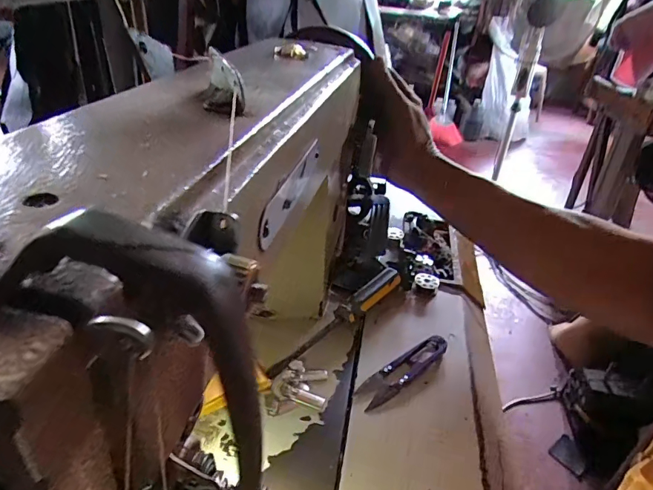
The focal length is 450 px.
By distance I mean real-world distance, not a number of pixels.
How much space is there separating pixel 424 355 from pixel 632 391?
3.702ft

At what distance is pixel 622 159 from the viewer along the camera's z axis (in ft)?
4.739

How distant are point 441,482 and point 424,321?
15.8 cm

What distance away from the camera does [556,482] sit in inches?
44.54

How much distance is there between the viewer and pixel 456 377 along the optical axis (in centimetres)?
36.5

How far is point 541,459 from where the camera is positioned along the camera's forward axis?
45.78 inches

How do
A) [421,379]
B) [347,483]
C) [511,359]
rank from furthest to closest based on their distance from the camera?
[511,359]
[421,379]
[347,483]

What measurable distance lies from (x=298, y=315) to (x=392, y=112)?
0.766ft

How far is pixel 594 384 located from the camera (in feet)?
3.948

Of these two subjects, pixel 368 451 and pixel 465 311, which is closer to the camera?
pixel 368 451

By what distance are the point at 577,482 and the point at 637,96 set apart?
1145 mm

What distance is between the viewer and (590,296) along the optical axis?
15.44 inches

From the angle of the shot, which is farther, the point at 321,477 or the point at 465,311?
the point at 465,311

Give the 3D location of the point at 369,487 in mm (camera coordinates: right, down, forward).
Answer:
(27, 151, 278)

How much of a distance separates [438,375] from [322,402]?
0.101 m

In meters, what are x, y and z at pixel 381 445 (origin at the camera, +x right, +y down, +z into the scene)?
(0.037, 0.137, 0.305)

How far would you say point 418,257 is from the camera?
51.1 centimetres

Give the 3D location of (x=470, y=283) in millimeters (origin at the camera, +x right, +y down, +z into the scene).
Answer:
(157, 43, 489)

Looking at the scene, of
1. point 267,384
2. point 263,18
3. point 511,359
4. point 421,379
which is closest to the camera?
point 267,384

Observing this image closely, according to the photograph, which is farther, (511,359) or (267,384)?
(511,359)

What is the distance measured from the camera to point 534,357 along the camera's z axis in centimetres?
149.2

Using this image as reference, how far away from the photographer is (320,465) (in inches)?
11.43

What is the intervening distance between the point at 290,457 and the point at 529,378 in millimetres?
1362
